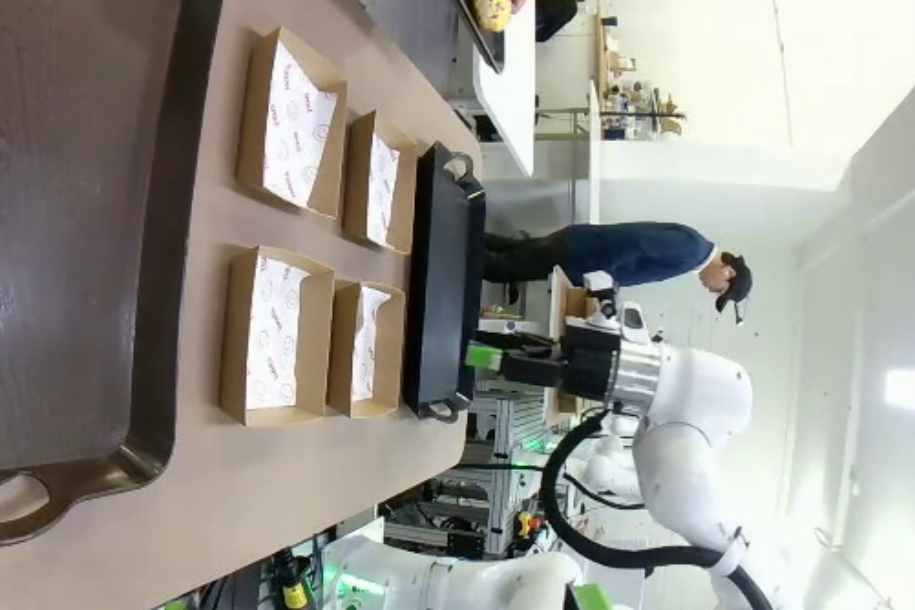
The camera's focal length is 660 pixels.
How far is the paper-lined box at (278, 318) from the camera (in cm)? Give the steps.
Actual span ≈ 15.7 cm
Edges: (270, 425), (284, 251)
Span in pixels = √((284 - 270)² + (425 - 251)²) = 175 px
Depth = focal length · actual span / span in pixels = 660 · 15.7 / 175 = 59.2 cm
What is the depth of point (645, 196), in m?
4.152
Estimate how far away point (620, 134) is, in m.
4.159
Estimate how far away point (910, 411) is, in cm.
259.8
